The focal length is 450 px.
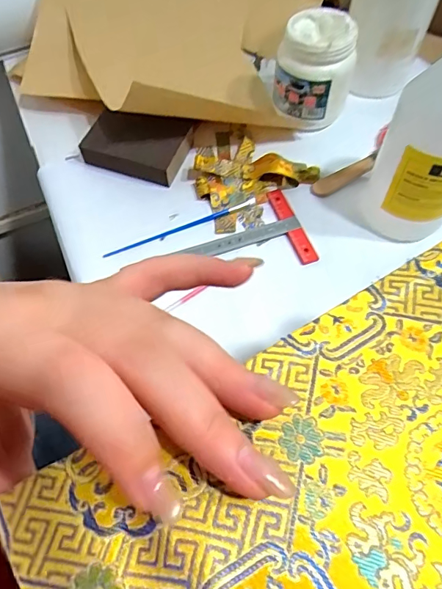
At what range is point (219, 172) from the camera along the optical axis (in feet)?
1.454

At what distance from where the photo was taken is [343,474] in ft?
0.473

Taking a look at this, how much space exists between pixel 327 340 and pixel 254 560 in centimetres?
7.6

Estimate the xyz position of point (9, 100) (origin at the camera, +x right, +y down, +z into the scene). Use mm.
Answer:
(-306, -280, 641)

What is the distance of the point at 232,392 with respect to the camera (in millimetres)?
142

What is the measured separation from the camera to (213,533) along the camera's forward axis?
0.444ft

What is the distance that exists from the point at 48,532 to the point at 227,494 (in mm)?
57

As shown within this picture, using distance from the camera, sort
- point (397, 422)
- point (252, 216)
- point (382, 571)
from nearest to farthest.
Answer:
point (382, 571), point (397, 422), point (252, 216)

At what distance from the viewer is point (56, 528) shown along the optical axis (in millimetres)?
139

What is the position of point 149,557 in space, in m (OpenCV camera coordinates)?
(-0.022, 0.079, 0.135)

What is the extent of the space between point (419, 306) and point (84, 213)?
38.9 centimetres

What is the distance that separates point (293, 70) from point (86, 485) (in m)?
0.421

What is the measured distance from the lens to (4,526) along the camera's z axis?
140mm

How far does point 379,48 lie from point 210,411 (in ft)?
1.539

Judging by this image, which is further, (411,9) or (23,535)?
(411,9)

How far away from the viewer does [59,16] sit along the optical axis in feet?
1.572

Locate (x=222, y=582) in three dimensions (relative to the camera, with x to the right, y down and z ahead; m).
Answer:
(0.001, 0.083, 0.130)

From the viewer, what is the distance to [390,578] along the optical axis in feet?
0.427

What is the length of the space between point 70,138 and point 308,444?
1.663 ft

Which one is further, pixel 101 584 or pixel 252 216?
pixel 252 216

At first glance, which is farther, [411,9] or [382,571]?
[411,9]

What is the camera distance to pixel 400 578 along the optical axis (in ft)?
0.426

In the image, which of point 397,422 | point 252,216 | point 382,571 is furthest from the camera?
point 252,216
